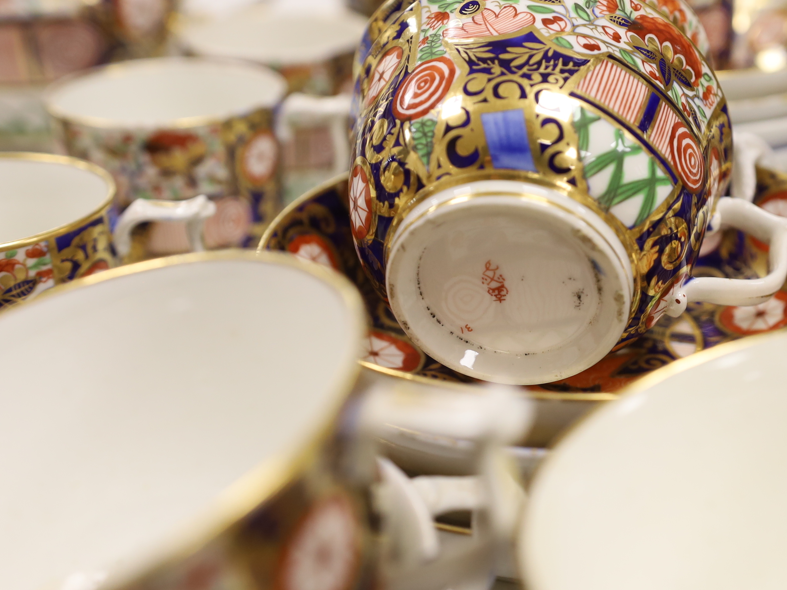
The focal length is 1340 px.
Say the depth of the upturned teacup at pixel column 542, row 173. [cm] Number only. 28.0
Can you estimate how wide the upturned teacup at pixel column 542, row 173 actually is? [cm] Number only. 8.7
